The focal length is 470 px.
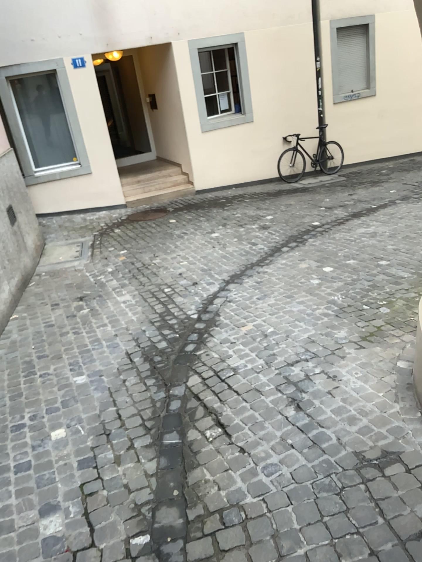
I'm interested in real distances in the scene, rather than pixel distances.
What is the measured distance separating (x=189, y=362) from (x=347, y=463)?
143 cm

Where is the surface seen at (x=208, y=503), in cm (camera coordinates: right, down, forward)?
(-1, 100, 206)

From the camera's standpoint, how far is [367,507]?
73.7 inches

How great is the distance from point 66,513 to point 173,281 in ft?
9.73

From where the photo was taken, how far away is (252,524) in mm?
1897

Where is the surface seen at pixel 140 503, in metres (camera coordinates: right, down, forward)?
(-0.31, 1.03, 2.13)

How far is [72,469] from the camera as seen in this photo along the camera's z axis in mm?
2393

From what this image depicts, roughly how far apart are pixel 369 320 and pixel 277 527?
6.53ft

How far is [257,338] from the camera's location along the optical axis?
344 cm

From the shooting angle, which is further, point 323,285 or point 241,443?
point 323,285

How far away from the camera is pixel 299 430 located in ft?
7.82

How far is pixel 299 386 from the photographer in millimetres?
2752

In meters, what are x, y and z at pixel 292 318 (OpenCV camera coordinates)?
(0.64, 0.34, 3.67)

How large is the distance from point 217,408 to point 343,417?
70 centimetres

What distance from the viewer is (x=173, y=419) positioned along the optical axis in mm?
2701

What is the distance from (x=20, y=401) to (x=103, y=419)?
2.21ft

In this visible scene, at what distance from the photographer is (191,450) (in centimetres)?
242

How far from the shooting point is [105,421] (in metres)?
2.76

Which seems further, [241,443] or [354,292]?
[354,292]

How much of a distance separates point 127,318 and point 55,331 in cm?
62
